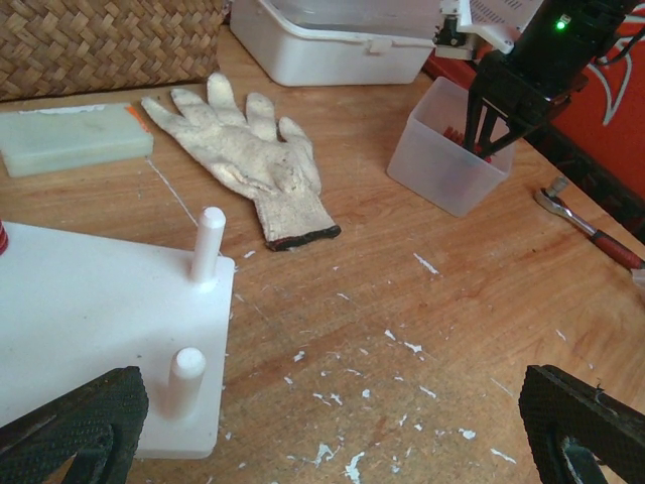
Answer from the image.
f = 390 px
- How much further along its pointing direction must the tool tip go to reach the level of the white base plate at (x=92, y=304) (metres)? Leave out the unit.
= 0.106
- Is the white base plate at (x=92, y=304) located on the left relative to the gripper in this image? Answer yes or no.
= yes
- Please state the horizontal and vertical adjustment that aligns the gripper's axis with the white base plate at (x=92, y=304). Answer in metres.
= 0.132 to the left and 0.049 down
